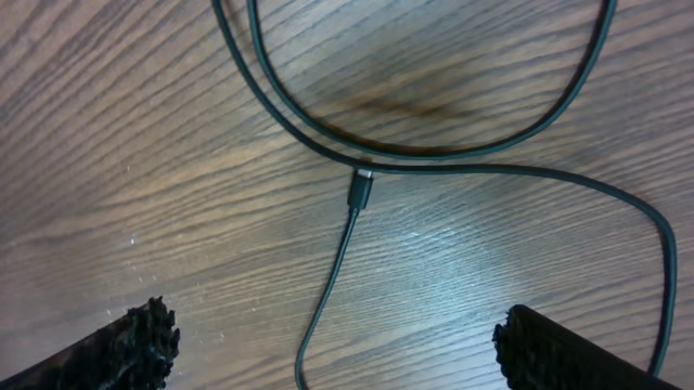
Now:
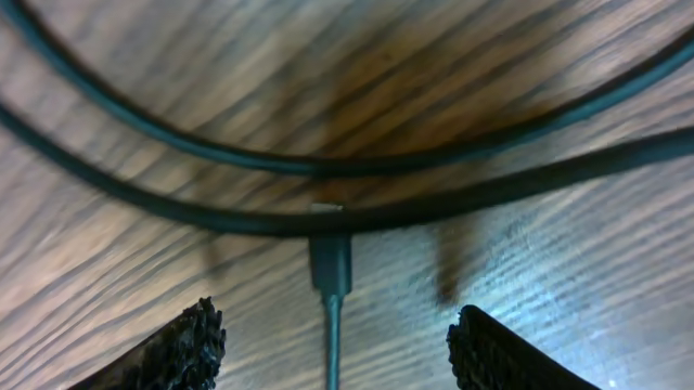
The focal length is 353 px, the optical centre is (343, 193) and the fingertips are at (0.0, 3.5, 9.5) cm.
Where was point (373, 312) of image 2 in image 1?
[370, 224]
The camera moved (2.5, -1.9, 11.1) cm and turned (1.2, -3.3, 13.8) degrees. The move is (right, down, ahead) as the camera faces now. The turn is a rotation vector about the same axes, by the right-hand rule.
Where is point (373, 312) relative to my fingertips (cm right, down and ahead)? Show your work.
Same point in image 1: (370, 224)
Lens distortion: small
Corrected for the turn = (370, 224) rotated by (-1.2, 3.3, -13.8) degrees = (398, 222)
Parallax in y = 222 - 312 = -90 px
Pixels from centre = 222 - 193 = 29 px
Depth = (focal length × move down - pixels from centre × move ahead) / parallax = (353 × (-1.9) - 29 × 11.1) / (-90) = (-670.7 - 321.9) / (-90) = -992.6 / (-90) = 11.0 cm
Right of the camera = (x - centre x) × depth / focal length = (373 - 343) × 11.0 / 353 = 0.9 cm
Down from the camera = (y - centre y) × depth / focal length = (312 - 193) × 11.0 / 353 = 3.7 cm
Offset = (right, down, depth) - fingertips = (0.9, 3.7, 11.0) - (0.0, 3.5, 9.5) = (0.9, 0.2, 1.5) cm
If I closed now, would that point be between the fingertips? maybe
